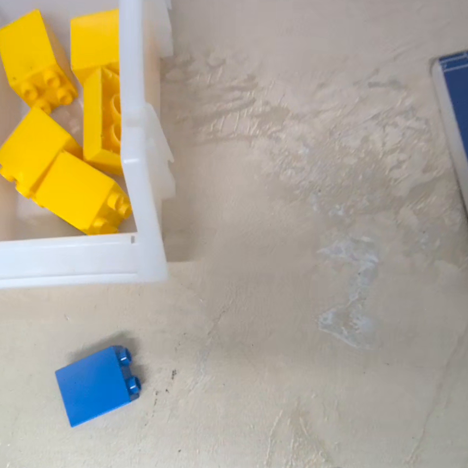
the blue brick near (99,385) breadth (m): 0.041
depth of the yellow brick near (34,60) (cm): 22.0
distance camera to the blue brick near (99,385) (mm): 208
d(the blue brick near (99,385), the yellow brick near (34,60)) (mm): 184
